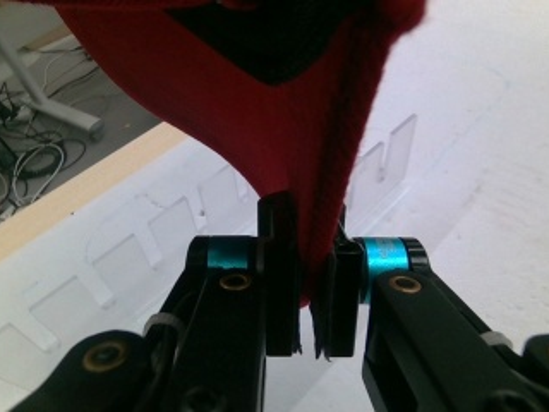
What's the z-distance of the point at (314,90) from the camera? Answer: about 7.0 cm
Depth of the point at (64,203) from the viewer? Answer: about 36.8 cm
Tell me the distance from the viewpoint to the point at (35,76). Answer: about 192.4 cm
Which is nearer to us in this shot, the point at (417,304) or the point at (30,383)? Answer: the point at (417,304)
